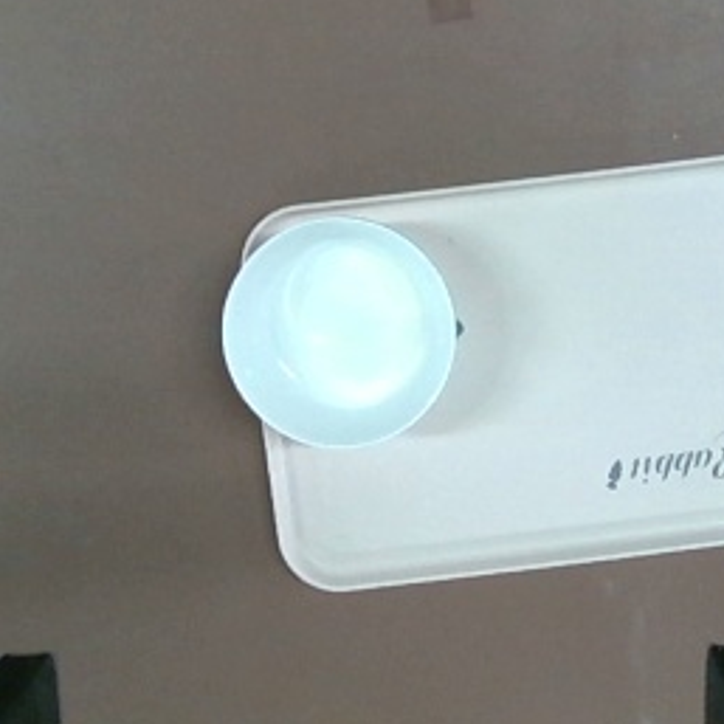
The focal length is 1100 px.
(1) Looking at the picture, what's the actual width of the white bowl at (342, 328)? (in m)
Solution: The white bowl at (342, 328): about 0.12 metres.
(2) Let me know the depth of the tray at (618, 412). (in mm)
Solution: I'd estimate 618 millimetres.
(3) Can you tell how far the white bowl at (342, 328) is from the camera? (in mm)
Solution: Estimated at 593 millimetres.
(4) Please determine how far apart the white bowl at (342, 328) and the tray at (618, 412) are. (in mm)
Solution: Around 163 millimetres.
